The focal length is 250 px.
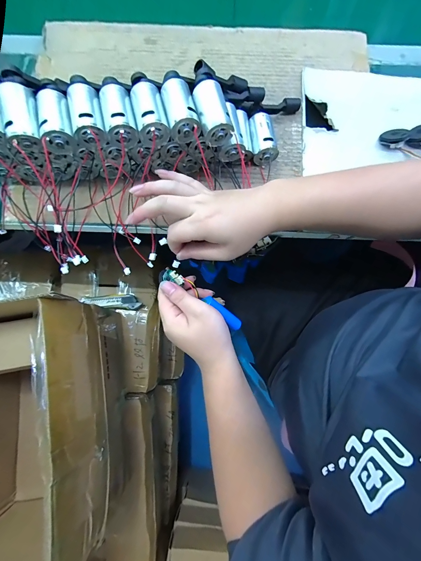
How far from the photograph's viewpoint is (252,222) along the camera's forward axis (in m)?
0.273

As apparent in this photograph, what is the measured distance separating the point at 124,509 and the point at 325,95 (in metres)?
0.873

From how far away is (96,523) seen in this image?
1.120ft

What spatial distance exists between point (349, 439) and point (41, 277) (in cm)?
65.2

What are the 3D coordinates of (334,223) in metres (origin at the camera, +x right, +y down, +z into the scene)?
(0.140, -0.064, 0.286)

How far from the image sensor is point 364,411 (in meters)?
0.221

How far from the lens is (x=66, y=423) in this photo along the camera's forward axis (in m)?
0.321

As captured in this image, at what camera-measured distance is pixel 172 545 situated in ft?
1.783

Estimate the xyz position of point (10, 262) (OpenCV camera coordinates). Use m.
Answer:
(-0.477, -0.043, 0.601)

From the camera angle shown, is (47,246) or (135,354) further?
(135,354)

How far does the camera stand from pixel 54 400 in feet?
1.018

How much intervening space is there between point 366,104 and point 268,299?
356 millimetres

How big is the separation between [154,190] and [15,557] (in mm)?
539

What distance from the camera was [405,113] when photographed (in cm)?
39.7

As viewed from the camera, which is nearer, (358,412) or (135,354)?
(358,412)

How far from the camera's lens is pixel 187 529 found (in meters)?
0.592

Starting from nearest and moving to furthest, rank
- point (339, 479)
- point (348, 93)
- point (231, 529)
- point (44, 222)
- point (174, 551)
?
point (339, 479) < point (231, 529) < point (44, 222) < point (348, 93) < point (174, 551)

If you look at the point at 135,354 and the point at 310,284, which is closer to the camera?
the point at 310,284

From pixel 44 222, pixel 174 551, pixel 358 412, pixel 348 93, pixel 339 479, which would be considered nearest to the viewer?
pixel 339 479

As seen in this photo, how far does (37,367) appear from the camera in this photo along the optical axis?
1.010 ft

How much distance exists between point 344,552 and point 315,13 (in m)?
1.014

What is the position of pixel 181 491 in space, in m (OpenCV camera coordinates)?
(-0.089, 0.642, 0.768)

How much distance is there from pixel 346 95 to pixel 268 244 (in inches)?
11.37
